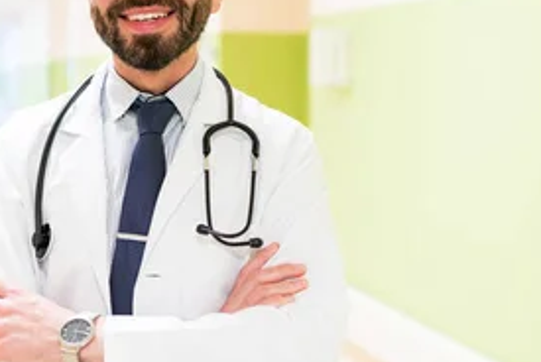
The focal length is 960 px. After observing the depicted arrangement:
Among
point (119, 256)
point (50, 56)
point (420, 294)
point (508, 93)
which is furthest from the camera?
point (50, 56)

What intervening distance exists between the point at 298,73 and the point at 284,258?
3.18 m

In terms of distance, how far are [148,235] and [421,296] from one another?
1.42m

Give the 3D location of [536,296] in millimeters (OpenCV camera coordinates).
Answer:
(564, 244, 2183)

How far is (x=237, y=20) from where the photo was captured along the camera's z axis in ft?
14.9

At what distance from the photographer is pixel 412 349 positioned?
2650 millimetres

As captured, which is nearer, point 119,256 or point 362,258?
point 119,256

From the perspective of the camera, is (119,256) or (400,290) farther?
(400,290)

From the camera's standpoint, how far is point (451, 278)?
8.31 feet

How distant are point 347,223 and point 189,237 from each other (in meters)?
1.81

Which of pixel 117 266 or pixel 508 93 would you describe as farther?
pixel 508 93

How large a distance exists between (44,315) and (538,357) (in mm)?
1216

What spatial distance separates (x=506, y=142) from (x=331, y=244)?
2.83 feet

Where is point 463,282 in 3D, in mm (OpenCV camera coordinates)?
(469, 247, 2478)

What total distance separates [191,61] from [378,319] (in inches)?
59.8

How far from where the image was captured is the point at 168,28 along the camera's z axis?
4.61ft

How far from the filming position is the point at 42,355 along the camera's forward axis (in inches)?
53.4

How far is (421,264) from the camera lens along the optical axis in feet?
8.84

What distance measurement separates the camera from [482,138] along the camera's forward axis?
93.1 inches

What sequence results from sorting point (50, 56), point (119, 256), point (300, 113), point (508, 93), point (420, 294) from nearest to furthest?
point (119, 256) < point (508, 93) < point (420, 294) < point (300, 113) < point (50, 56)

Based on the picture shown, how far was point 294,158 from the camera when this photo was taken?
60.8 inches

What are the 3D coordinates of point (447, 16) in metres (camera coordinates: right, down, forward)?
(0.45, -0.42, 2.51)

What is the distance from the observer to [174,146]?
1.53 metres
